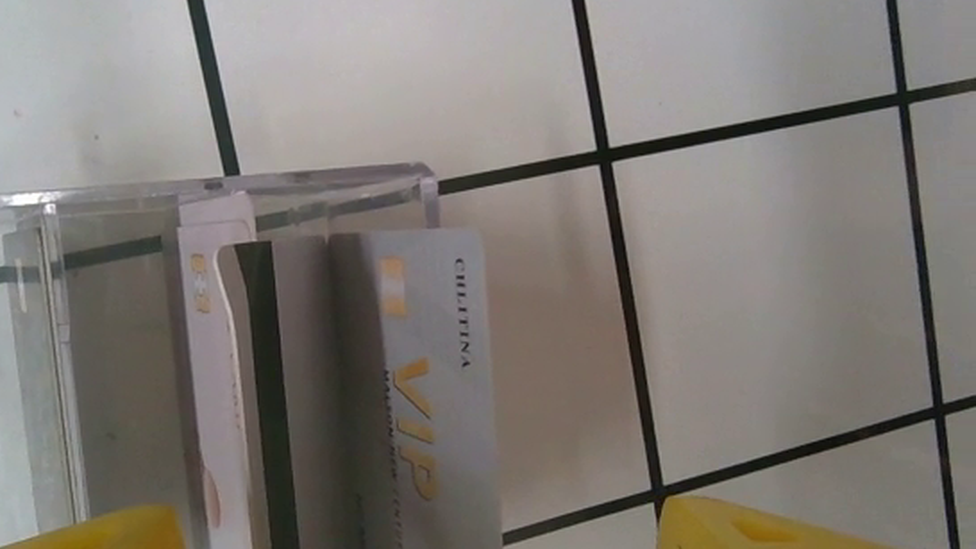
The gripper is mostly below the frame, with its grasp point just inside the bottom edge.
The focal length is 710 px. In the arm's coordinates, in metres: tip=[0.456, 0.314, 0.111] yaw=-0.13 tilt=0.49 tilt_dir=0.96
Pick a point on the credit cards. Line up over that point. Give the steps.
Credit cards: at (424, 451)
Spot straight below the gripper: (360, 445)
Gap right in the image ~ 0.009 m
Gap up in the image ~ 0.003 m
Image right, in the arm's axes = (cos(yaw), sin(yaw)) = (cos(-0.13), sin(-0.13)) = (0.992, -0.130)
Image up, in the arm's axes = (-sin(yaw), cos(yaw)) = (0.130, 0.992)
Move = gap right * image right + gap up * image up = 0.009 * (0.992, -0.130) + 0.003 * (0.130, 0.992) = (0.009, 0.002) m
Target = tip + move = (0.456, 0.314) + (0.009, 0.002) = (0.465, 0.316) m
Distance to move = sqrt(0.009**2 + 0.002**2) = 0.009 m
Already lined up (within 0.02 m)? 0.009 < 0.02, so yes
